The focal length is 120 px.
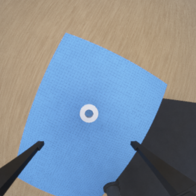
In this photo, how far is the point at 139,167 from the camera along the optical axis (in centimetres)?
67.5

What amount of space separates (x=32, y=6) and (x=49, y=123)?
1.74m

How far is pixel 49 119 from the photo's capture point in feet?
1.40

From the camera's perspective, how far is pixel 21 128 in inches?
48.09

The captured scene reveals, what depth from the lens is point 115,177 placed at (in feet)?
1.57

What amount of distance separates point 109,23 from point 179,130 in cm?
136.1

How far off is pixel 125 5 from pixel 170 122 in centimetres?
157.2

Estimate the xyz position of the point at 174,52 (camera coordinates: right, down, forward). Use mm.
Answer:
(1141, -654, 1362)

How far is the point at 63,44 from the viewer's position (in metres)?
0.41

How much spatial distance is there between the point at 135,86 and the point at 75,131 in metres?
0.30

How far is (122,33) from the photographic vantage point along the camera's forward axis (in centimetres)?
126.6

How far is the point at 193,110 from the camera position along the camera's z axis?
0.47 metres

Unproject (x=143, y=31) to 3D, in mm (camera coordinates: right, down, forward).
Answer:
(628, -873, 1292)

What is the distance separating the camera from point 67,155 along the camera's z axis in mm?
445

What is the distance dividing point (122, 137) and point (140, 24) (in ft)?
4.91

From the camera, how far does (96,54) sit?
42.6 cm

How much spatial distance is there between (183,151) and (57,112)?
24.84 inches

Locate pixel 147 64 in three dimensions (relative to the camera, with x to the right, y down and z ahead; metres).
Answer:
(0.622, -0.408, 1.327)
